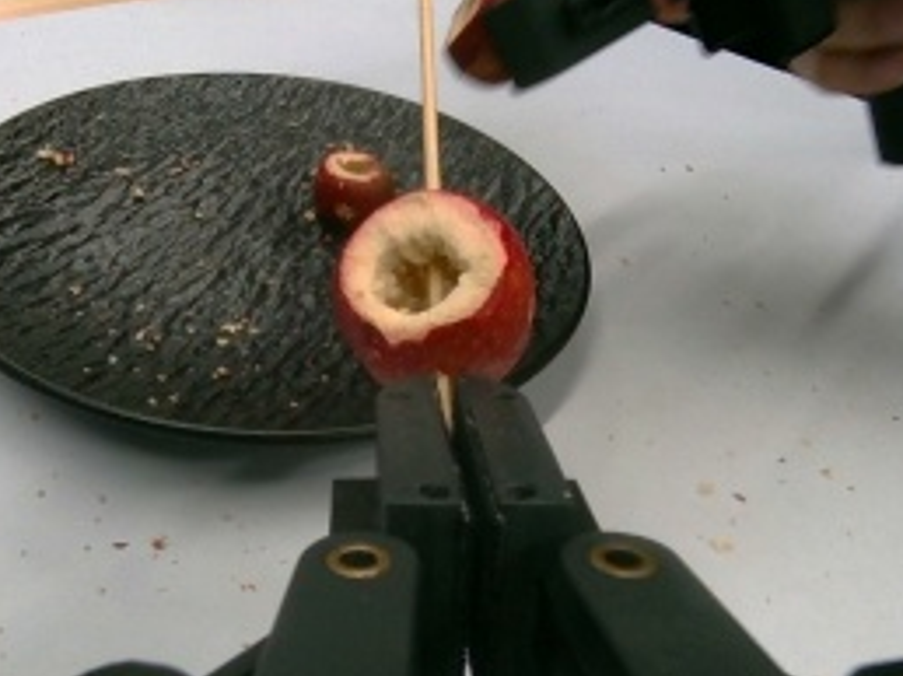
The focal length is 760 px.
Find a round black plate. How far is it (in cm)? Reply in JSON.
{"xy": [127, 260], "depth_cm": 23.6}
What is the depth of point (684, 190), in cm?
34.3
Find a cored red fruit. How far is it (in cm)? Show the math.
Location: (435, 285)
Edge pixels: (337, 287), (533, 287)
Span in the image = 533 - 337 = 196 px
Actual span ≈ 2.5 cm
Depth = focal length · actual span / span in the image = 760 · 2.5 / 196 = 9.7 cm
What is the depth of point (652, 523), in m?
0.20
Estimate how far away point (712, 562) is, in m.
0.19
